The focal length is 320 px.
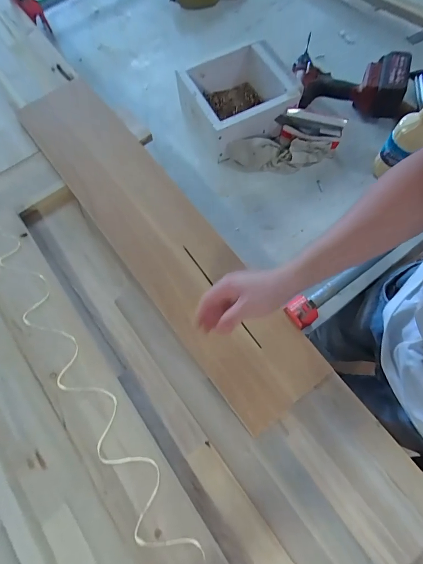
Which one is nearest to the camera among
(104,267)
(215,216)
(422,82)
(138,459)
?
(138,459)

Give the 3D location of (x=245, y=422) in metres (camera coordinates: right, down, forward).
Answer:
(0.050, 0.205, 0.463)

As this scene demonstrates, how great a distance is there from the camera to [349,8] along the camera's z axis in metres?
0.852

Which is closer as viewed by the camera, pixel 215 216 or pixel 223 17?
pixel 215 216

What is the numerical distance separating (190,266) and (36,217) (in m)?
0.309

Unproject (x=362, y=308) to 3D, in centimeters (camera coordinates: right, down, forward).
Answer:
(28.5, 4.9, 59.6)

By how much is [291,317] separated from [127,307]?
0.268 m

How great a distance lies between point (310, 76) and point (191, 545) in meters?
0.889

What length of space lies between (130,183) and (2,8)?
63.2cm

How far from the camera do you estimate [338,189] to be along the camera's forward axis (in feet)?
2.255

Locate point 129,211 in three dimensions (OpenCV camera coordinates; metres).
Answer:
(-0.144, -0.125, 0.558)

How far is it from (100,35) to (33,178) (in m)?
0.506

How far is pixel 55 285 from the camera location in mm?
517

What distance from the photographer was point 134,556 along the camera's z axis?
39.7cm

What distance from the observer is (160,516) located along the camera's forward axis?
411 mm

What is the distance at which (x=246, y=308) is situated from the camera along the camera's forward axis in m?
0.389

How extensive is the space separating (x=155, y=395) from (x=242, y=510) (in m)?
0.196

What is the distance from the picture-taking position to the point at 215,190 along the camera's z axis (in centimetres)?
67.6

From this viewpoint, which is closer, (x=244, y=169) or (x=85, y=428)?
(x=85, y=428)

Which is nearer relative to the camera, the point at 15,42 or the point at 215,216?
the point at 215,216

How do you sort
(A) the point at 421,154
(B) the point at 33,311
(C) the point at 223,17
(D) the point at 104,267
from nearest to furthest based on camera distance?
(A) the point at 421,154
(B) the point at 33,311
(D) the point at 104,267
(C) the point at 223,17

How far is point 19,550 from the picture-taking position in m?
0.424

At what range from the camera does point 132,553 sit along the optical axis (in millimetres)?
398
